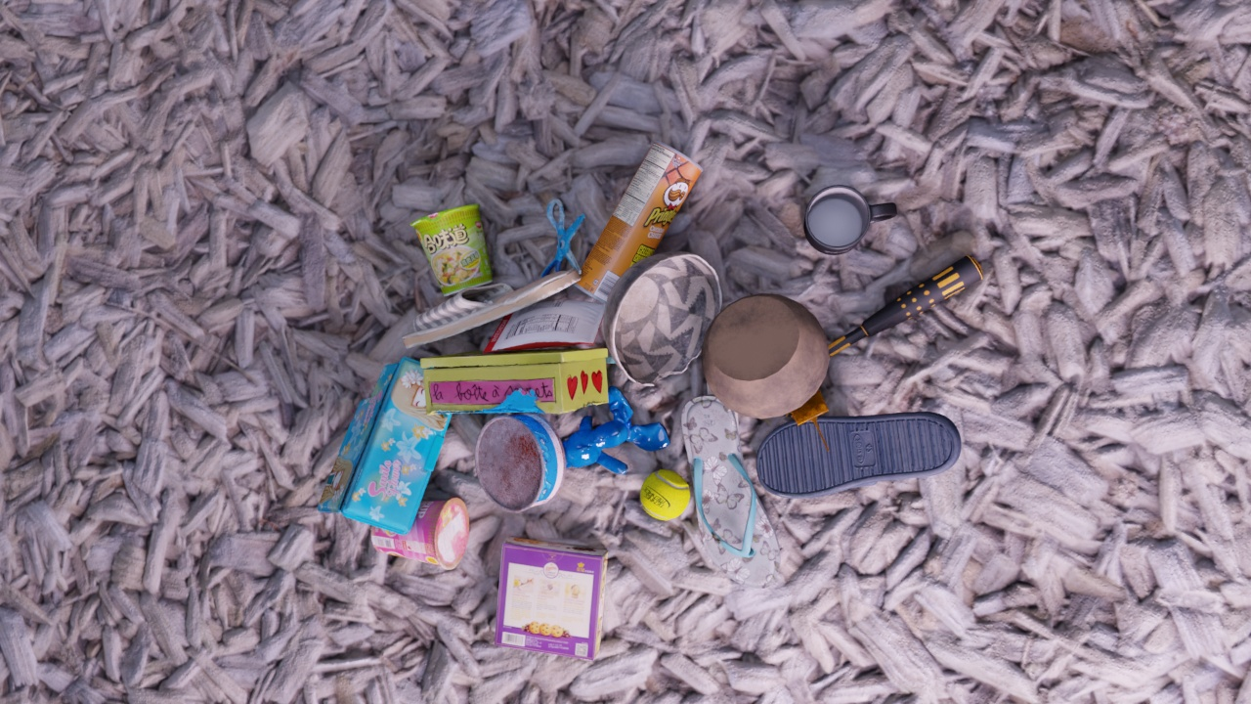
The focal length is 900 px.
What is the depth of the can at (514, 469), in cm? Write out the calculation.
Edge pixels: (518, 413), (518, 512)
Physical span ≈ 13.2 cm
Span in the image = 512 - 413 = 99 px
Distance = focal length × physical span / span in the image = 900 × 13.2 / 99 = 120.0 cm
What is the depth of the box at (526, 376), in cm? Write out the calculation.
Edge pixels: (424, 389), (607, 380)
Physical span ≈ 23.8 cm
Span in the image = √((607 - 424)² + (389 - 380)²) = 183 px
Distance = focal length × physical span / span in the image = 900 × 23.8 / 183 = 117.0 cm
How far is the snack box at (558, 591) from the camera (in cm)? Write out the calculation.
Edge pixels: (551, 542), (551, 654)
Physical span ≈ 15.4 cm
Span in the image = 654 - 542 = 112 px
Distance = focal length × physical span / span in the image = 900 × 15.4 / 112 = 123.8 cm
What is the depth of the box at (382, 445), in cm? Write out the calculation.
Edge pixels: (420, 362), (360, 522)
Physical span ≈ 23.3 cm
Span in the image = √((420 - 360)² + (522 - 362)²) = 171 px
Distance = focal length × physical span / span in the image = 900 × 23.3 / 171 = 122.6 cm
